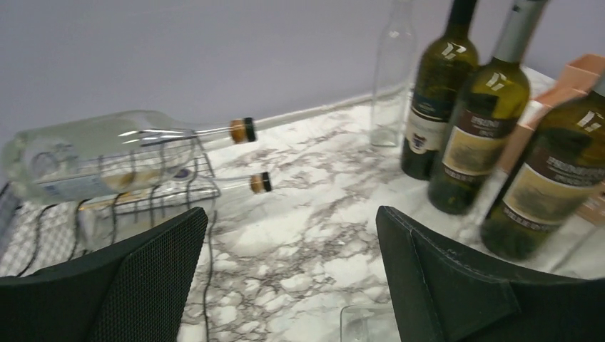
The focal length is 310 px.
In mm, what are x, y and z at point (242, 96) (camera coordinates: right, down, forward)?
(-124, -156, 613)

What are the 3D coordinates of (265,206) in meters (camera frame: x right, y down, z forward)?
(-0.062, 0.050, 0.482)

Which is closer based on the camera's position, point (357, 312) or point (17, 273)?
point (357, 312)

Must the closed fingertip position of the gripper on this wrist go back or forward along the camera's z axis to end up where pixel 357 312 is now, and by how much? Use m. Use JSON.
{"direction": "forward", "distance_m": 0.210}

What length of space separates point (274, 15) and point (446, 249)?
21.25 inches

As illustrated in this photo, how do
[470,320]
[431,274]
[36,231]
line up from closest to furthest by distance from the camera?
[470,320] < [431,274] < [36,231]

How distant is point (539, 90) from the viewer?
683mm

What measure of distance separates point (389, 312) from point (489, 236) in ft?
0.548

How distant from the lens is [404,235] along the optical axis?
0.112 meters

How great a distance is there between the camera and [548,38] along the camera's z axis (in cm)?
74.1

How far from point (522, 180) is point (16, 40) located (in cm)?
67.8

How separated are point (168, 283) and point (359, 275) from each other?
32.1 centimetres

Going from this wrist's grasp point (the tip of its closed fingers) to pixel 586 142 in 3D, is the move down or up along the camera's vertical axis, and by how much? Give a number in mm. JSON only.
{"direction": "up", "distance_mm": 47}

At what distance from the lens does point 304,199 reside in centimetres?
48.9

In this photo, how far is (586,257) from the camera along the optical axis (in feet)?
1.288

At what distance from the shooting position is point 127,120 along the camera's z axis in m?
0.342

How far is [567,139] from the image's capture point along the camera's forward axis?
0.275m

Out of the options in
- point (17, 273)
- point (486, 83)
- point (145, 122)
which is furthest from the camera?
point (17, 273)

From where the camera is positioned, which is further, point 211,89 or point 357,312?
point 211,89

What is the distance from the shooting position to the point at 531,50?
2.578 ft

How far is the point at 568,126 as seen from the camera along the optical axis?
0.897ft

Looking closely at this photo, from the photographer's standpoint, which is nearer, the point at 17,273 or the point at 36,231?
the point at 17,273

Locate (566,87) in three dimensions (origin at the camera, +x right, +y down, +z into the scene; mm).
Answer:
(499, -168, 584)

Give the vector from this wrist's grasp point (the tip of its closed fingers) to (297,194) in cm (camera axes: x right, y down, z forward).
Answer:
(-0.6, 1.3, 34.8)

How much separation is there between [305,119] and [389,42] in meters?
0.251

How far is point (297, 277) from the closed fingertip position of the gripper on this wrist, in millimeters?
270

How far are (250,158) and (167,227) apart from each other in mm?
464
